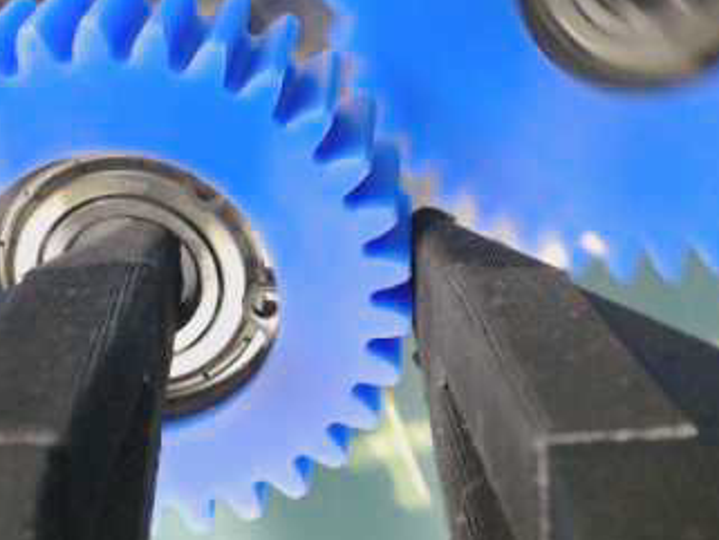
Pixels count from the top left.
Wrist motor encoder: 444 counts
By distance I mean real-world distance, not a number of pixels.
Q: Checking: how far is the point at (x=388, y=21) from the point at (x=169, y=117)? A rough figure will do. Use a full sentence.
A: From the point at (x=388, y=21) to the point at (x=169, y=117) it is 0.04 m.
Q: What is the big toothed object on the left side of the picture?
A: A blue gear
Q: Which of the point at (x=245, y=527) and the point at (x=299, y=189) is at the front, depth-wise? Use a full sentence.
A: Of the point at (x=245, y=527) and the point at (x=299, y=189), the shallower in depth is the point at (x=299, y=189).
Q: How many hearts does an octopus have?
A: An octopus has three hearts.
Q: Measure the point at (x=321, y=411) to the point at (x=299, y=189), straight line. A rough figure will do. Use a full sentence.
A: Going straight from the point at (x=321, y=411) to the point at (x=299, y=189) covers 0.03 m.
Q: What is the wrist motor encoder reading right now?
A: 444 counts
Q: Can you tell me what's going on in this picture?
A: A close-up shows blue gears with metal centres, with two dark gripper fingers reaching in from the bottom, one over a gear's centre and the other by its toothed edge.
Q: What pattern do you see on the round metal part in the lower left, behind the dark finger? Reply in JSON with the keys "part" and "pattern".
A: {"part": "round metal part", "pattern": "concentric rings"}
